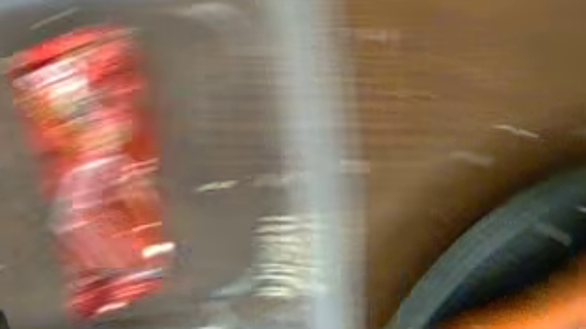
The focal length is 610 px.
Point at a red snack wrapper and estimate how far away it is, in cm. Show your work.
Location: (77, 78)
Edges: (66, 34), (133, 299)
Span in the image = sqrt((133 - 66)**2 + (299 - 34)**2) = 273 px
True span ~ 13.1 cm
Depth = focal length * true span / span in the image = 610 * 13.1 / 273 = 29.3 cm
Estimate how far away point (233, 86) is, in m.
0.30
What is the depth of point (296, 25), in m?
0.31
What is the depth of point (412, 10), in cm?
31.2
